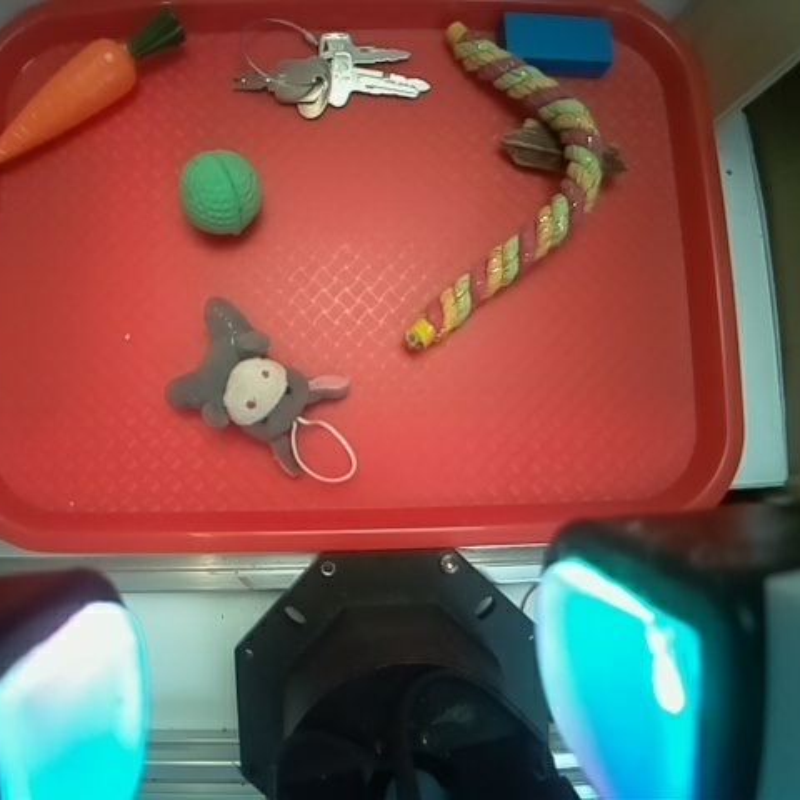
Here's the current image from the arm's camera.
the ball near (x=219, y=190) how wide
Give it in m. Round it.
Approximately 0.04 metres
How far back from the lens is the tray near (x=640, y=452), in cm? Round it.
Approximately 27 centimetres
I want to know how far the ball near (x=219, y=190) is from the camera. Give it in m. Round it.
Approximately 0.25 metres
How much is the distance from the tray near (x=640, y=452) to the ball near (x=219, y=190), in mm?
Approximately 242 millimetres
